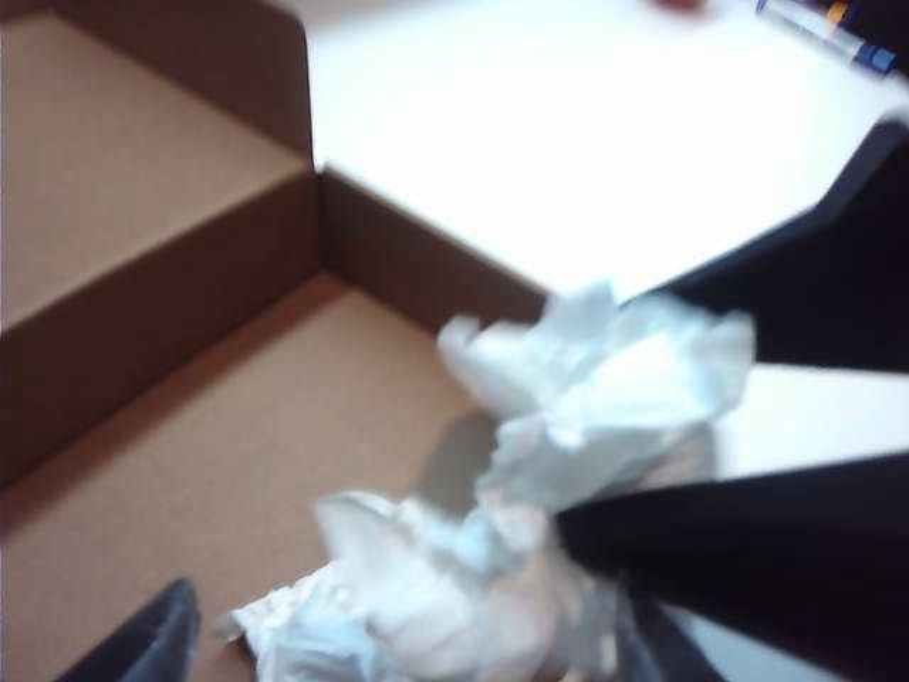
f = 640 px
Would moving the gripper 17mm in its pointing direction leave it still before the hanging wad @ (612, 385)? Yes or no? yes
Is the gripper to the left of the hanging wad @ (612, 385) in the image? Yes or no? yes
